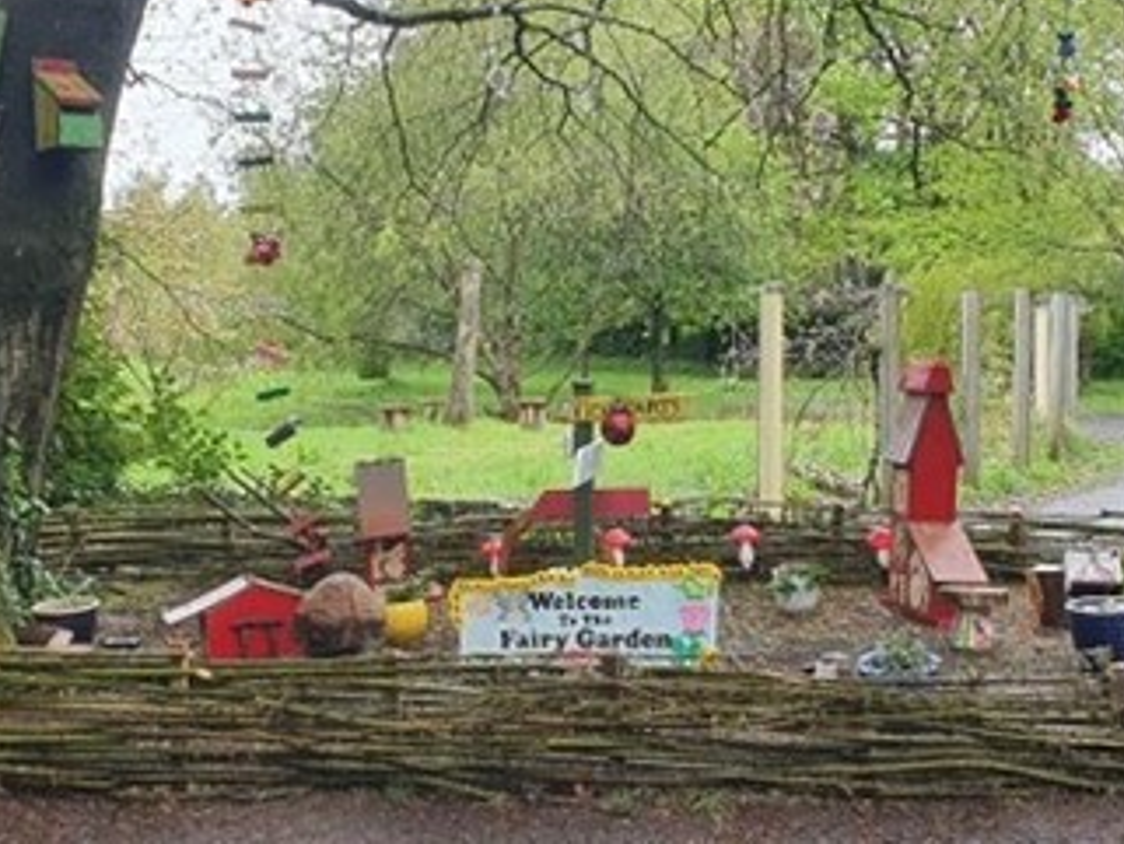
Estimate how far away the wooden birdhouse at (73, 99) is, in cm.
463.3
